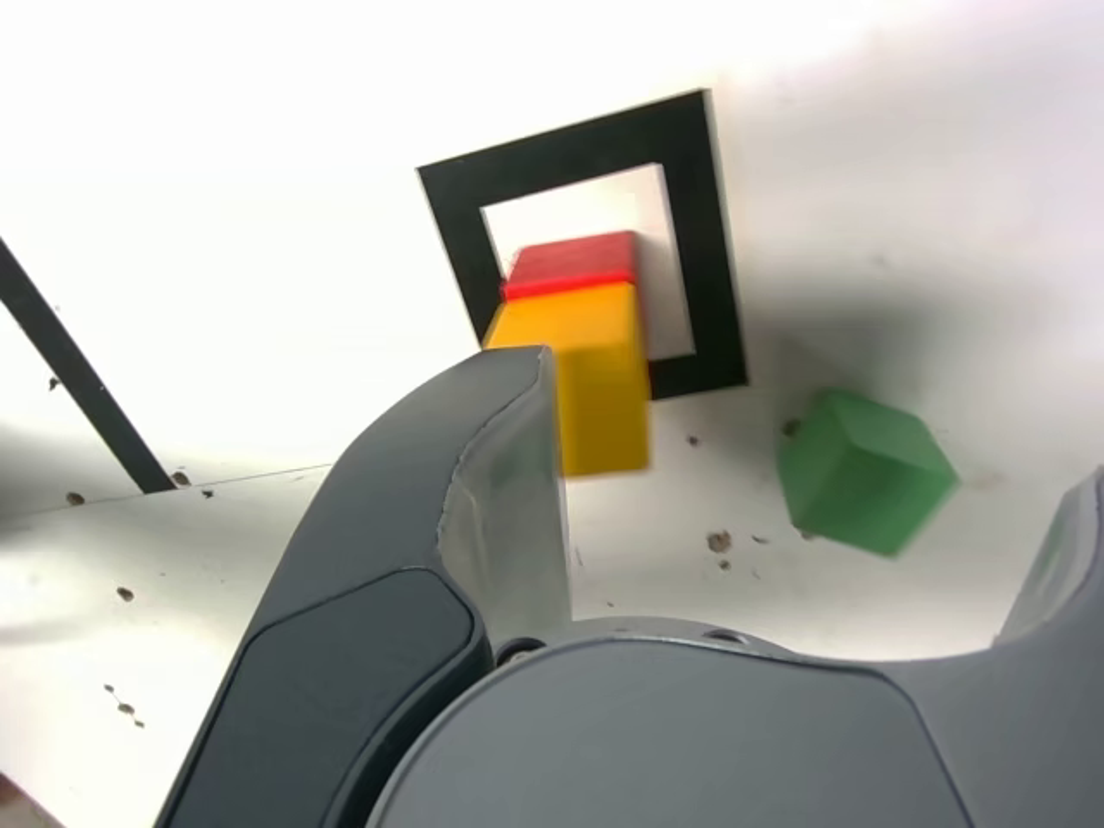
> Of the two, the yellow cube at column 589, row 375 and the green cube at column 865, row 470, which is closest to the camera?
the yellow cube
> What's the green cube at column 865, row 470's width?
about 6 cm
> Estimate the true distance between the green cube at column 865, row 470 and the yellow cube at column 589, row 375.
about 11 cm
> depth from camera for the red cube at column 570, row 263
about 21 cm
